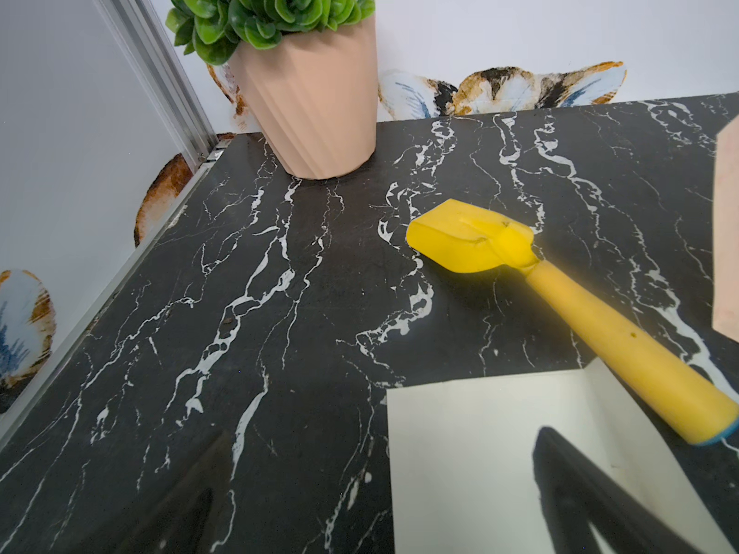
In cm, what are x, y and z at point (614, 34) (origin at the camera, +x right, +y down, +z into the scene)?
(26.2, -24.2, 31.2)

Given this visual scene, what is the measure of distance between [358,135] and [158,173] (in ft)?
0.890

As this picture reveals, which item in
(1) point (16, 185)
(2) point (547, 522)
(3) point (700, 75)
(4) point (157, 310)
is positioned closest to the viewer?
(2) point (547, 522)

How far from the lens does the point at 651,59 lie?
322 mm

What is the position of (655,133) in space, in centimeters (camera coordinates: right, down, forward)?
(28.2, -13.2, 28.8)

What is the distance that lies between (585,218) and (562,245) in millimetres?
36

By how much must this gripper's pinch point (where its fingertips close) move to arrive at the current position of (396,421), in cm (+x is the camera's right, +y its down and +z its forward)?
(1.0, 2.3, 6.7)

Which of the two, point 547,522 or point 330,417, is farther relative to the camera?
point 330,417

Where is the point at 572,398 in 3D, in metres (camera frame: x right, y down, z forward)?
(0.105, 0.059, 0.156)

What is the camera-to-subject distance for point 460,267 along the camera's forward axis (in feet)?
0.653

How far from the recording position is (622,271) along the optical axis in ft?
0.653

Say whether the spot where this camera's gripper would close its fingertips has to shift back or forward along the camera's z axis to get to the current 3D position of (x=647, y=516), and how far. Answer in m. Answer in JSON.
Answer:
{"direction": "back", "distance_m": 0.036}

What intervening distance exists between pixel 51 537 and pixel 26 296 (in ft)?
0.654

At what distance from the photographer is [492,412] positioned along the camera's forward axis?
0.160 m

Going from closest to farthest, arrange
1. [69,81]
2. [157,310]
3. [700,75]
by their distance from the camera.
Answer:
[157,310], [69,81], [700,75]

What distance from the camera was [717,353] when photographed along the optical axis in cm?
15.9

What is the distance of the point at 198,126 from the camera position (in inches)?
17.09

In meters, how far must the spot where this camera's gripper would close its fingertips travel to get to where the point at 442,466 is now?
0.070

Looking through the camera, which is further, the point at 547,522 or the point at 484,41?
the point at 484,41

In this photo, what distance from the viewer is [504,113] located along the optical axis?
0.352 m

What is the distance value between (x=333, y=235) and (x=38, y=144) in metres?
0.265

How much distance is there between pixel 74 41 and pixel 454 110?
1.315 feet

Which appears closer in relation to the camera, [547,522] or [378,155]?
[547,522]

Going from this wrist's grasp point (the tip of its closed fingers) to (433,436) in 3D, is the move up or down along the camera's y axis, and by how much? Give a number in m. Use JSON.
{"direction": "down", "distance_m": 0.027}

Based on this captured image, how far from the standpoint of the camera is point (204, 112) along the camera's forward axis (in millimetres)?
439

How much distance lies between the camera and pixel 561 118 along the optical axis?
0.328 metres

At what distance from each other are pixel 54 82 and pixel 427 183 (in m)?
0.348
